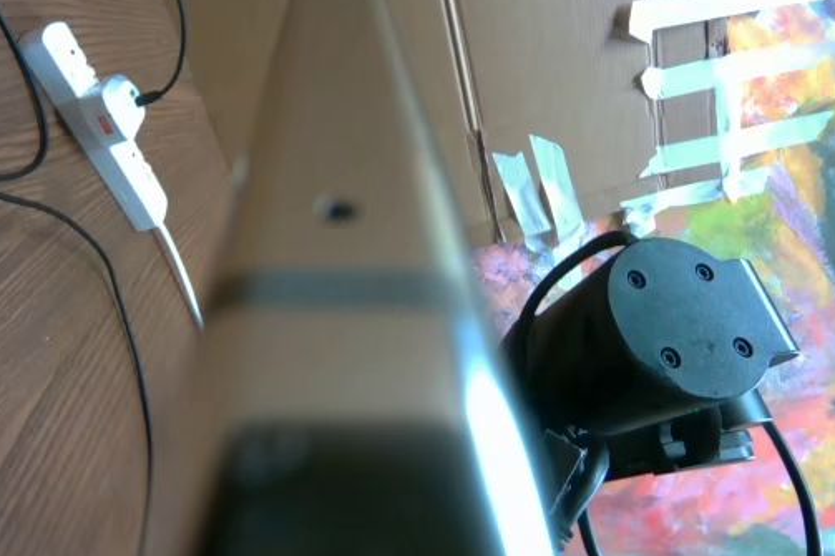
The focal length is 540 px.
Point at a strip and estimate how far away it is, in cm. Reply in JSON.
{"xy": [791, 131], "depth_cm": 94.6}
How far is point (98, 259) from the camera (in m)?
0.477
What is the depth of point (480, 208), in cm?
100.5
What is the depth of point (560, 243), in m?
1.033
